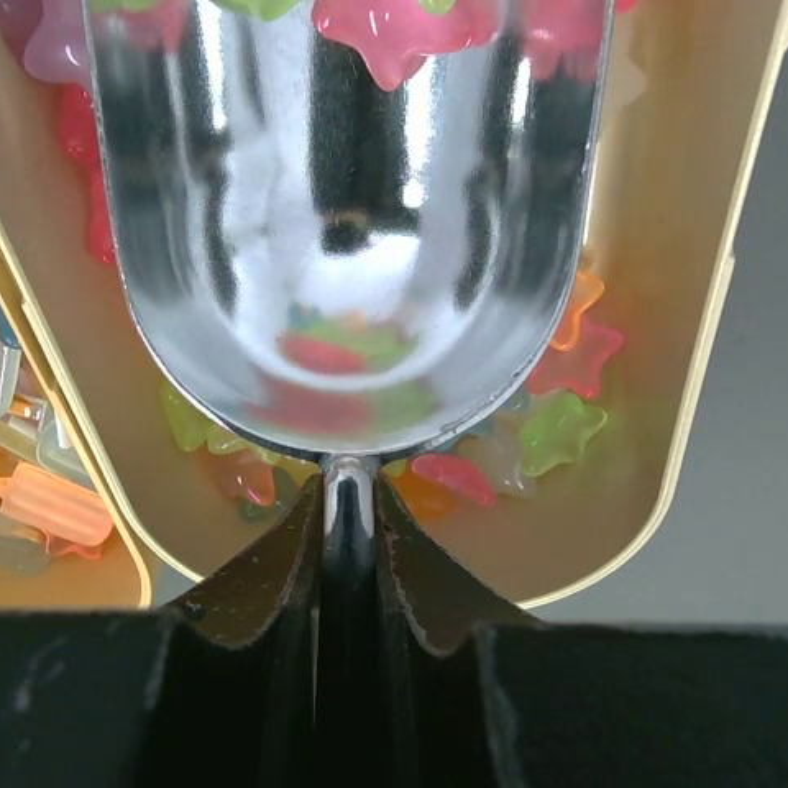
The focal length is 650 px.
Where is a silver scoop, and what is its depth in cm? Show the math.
Location: (350, 253)
Edge pixels: (350, 48), (350, 544)
Size in the image = 544 - 48 = 496 px
Physical size ~ 7.3 cm
Depth = focal length * physical size / size in the image = 650 * 7.3 / 496 = 9.6 cm
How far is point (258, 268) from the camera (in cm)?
10.0
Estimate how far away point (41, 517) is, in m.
0.16
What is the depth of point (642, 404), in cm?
11.6
